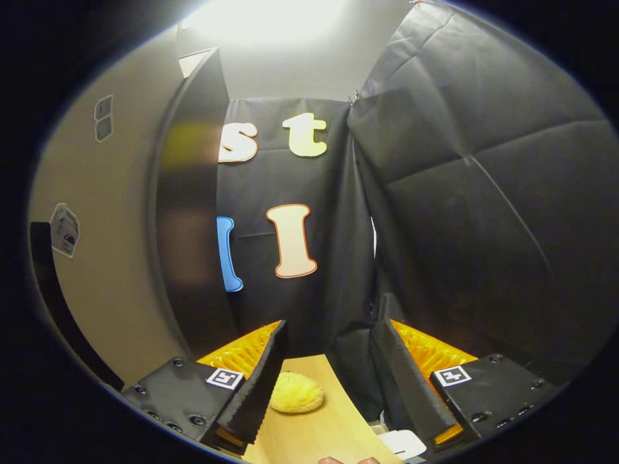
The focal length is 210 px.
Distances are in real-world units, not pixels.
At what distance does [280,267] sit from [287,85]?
100.6 centimetres

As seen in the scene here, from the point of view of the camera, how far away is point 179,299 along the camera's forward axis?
0.252 metres

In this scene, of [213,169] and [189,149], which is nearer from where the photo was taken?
[189,149]

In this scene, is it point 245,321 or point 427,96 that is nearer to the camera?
point 427,96

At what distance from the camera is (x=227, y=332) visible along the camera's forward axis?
0.450 metres

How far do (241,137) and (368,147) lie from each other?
494 mm

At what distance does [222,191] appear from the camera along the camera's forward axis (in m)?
0.705

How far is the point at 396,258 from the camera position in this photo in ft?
1.963

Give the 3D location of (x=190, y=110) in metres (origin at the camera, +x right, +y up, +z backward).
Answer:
(-0.223, 0.245, -0.265)

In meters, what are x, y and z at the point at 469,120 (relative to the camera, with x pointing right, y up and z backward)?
(0.262, 0.223, -0.223)

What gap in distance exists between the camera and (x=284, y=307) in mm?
754

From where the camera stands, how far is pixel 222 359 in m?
0.085

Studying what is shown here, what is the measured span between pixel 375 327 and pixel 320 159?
0.821 metres

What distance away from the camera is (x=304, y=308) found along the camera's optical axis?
2.540 ft

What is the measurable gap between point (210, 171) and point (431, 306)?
0.675 meters

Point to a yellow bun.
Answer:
(296, 395)

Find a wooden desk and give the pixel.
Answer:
[319,432]

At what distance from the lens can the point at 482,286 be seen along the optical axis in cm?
25.4

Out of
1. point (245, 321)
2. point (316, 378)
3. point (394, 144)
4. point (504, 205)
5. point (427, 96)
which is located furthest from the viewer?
point (245, 321)
